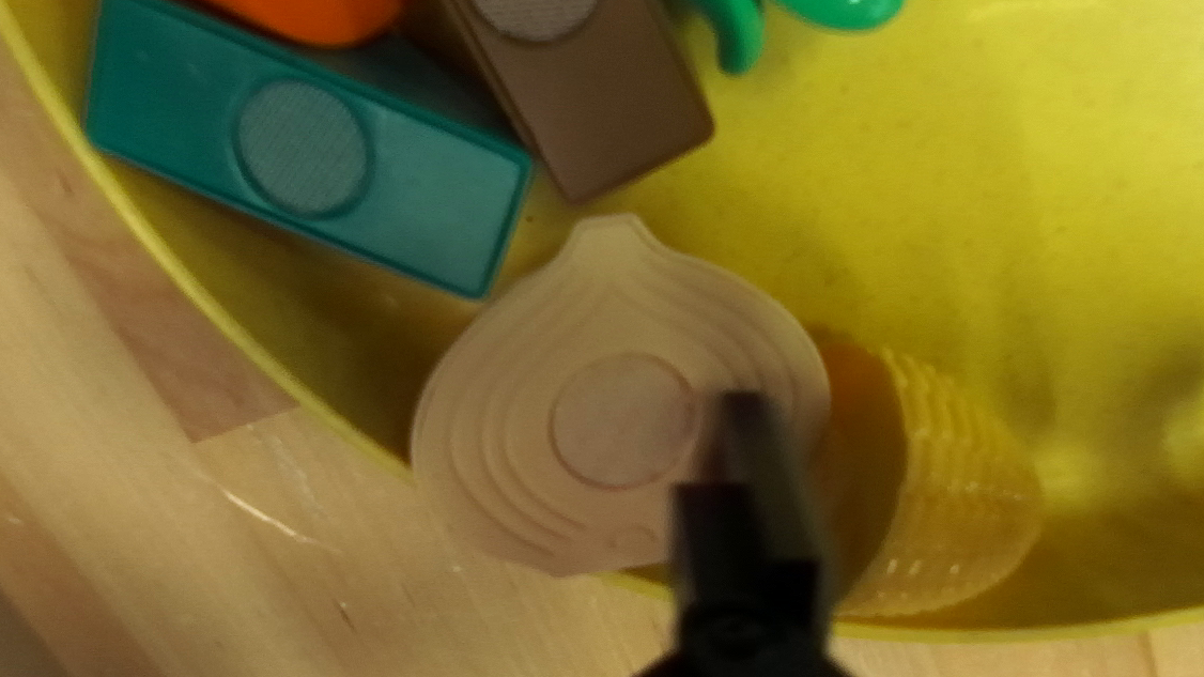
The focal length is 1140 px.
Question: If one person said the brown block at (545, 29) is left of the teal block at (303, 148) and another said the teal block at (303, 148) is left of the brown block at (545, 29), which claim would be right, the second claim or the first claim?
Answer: the second claim

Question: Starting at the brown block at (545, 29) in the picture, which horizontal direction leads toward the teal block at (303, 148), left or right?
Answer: left

